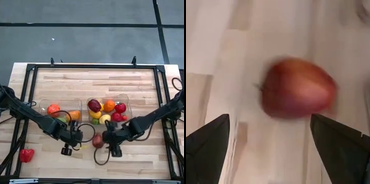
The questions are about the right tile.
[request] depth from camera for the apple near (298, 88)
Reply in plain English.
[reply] The range from the camera to the apple near (298, 88) is 0.173 meters.
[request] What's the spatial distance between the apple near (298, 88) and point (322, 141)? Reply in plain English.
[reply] A string stretched from the apple near (298, 88) to point (322, 141) would measure 0.084 meters.
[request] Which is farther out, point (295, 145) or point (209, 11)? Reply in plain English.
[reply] Seen from the camera, of point (295, 145) and point (209, 11) the further one is point (209, 11).
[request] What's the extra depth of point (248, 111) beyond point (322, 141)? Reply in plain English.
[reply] Depth-wise, point (248, 111) exceeds point (322, 141) by 0.115 meters.
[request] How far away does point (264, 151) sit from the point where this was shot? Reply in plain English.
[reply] The camera sees point (264, 151) at a depth of 0.200 meters.
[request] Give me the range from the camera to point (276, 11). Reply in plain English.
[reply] The distance from the camera to point (276, 11) comes out to 0.239 meters.
